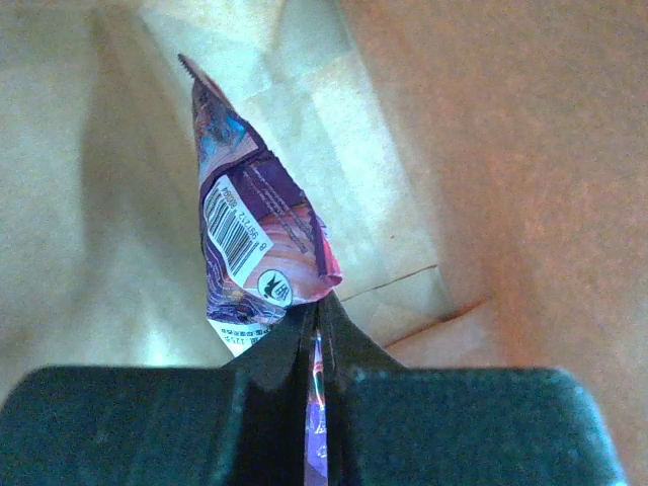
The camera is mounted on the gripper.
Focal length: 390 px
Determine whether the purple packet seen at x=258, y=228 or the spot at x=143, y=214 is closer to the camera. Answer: The purple packet seen at x=258, y=228
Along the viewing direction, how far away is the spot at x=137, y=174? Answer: 20.4 cm
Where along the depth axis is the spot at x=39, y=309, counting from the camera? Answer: 15.2 cm
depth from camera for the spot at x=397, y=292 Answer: 32.8 cm
